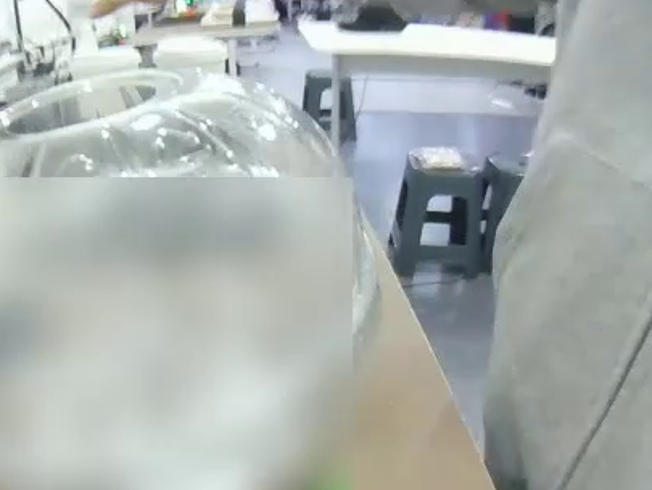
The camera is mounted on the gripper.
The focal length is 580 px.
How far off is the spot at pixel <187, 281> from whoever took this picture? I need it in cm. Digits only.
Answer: 8.4
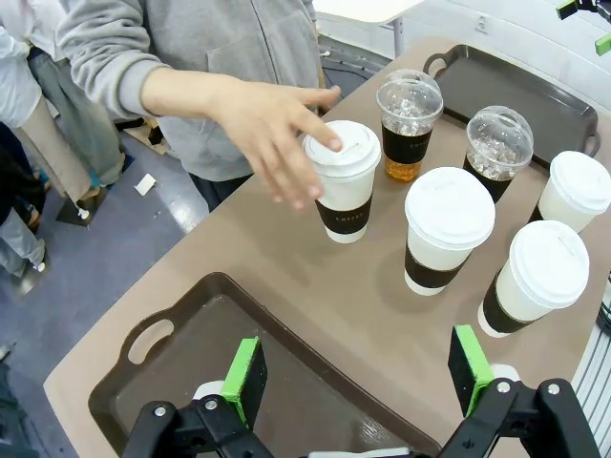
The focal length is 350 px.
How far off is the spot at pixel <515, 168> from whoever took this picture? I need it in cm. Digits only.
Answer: 35.0
